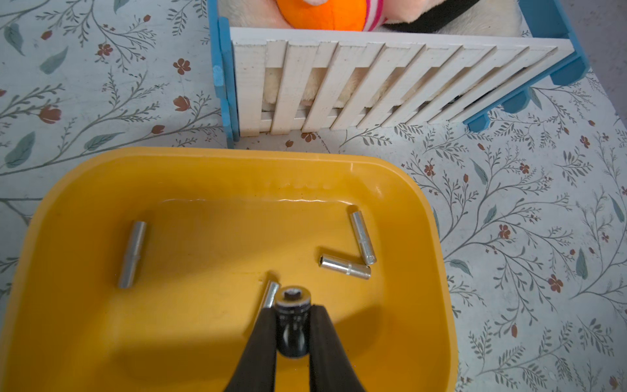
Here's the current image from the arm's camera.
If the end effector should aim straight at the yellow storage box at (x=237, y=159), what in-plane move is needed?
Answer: left by 3.8 cm / up by 4.3 cm
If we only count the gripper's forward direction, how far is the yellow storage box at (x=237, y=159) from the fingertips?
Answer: 7.1 cm
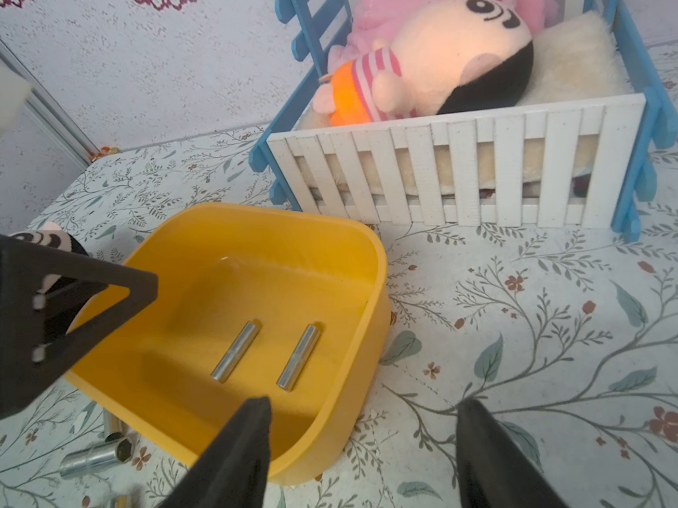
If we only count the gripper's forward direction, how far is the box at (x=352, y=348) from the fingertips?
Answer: 8.1 cm
